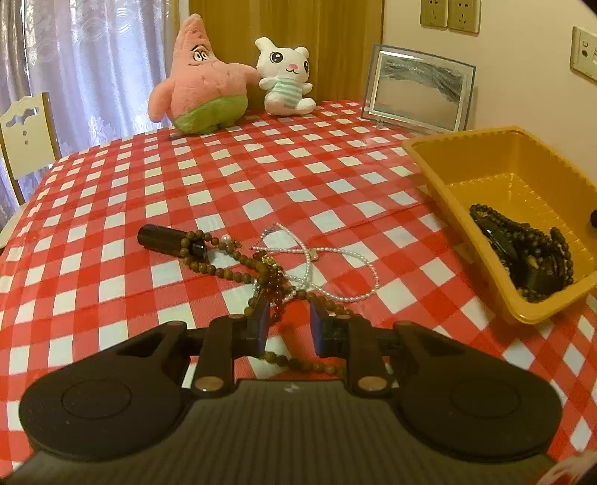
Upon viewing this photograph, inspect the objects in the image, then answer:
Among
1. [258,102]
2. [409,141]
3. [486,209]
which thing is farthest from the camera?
[258,102]

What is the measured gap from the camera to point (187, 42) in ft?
1.305

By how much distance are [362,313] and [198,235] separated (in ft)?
0.480

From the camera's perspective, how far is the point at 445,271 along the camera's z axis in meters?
0.221

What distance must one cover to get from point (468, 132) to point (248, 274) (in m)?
0.327

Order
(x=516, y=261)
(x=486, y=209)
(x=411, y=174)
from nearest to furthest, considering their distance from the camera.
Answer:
(x=516, y=261) → (x=486, y=209) → (x=411, y=174)

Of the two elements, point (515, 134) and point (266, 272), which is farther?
point (515, 134)

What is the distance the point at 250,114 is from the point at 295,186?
1.053ft

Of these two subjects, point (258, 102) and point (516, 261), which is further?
point (258, 102)

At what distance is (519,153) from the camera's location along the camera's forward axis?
0.935 ft

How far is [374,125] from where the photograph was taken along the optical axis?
1.706ft

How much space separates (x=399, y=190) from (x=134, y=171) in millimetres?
379

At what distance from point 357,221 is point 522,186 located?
0.260 meters

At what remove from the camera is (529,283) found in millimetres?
169

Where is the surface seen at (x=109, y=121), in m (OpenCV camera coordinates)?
(-0.908, -0.571, 1.081)

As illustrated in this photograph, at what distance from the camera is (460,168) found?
0.320 meters

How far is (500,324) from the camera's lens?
17.2 cm

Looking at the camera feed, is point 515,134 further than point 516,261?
Yes

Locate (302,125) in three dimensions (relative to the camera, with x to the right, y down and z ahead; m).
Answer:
(0.018, -0.211, 0.503)

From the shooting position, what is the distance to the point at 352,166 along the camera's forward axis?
1.226 feet

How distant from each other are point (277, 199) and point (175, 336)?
0.237 m

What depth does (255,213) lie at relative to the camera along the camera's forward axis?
28.9 centimetres

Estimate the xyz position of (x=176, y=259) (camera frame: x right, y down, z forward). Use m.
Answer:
(-0.104, 0.021, 0.235)
